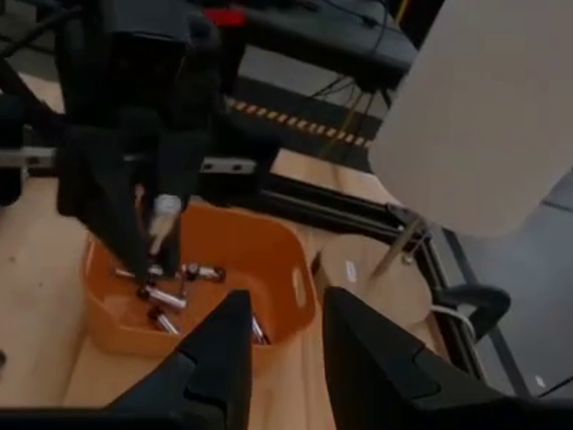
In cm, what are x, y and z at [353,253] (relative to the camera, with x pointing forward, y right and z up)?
(57.4, 7.9, -4.7)

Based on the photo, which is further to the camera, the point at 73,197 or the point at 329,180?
the point at 329,180

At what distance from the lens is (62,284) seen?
1.393ft

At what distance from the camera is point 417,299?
55.0 cm

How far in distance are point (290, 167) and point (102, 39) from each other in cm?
52.2

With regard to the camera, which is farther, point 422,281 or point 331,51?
point 331,51

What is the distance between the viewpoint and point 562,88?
35.1 centimetres

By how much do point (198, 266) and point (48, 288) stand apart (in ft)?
0.497

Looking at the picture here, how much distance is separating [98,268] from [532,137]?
38.2 centimetres

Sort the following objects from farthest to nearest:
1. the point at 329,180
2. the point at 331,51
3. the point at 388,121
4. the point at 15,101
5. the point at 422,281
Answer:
the point at 331,51 → the point at 329,180 → the point at 422,281 → the point at 388,121 → the point at 15,101

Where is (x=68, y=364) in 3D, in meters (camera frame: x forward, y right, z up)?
(0.369, -0.183, -0.126)

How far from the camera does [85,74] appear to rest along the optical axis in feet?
0.805

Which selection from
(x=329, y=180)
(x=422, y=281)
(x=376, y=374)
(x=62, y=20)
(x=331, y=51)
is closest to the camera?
(x=376, y=374)

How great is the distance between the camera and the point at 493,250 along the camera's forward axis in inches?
98.81

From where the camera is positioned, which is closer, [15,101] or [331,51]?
[15,101]

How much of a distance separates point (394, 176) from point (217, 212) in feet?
0.566

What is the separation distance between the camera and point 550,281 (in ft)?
8.135

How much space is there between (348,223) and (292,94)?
2575 mm

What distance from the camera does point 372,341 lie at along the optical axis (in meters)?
0.078

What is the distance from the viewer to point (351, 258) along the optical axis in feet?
1.855

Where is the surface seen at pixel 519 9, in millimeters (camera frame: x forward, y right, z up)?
(342, 157, 140)

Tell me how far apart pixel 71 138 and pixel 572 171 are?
4.246 meters

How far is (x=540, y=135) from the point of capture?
0.372 meters
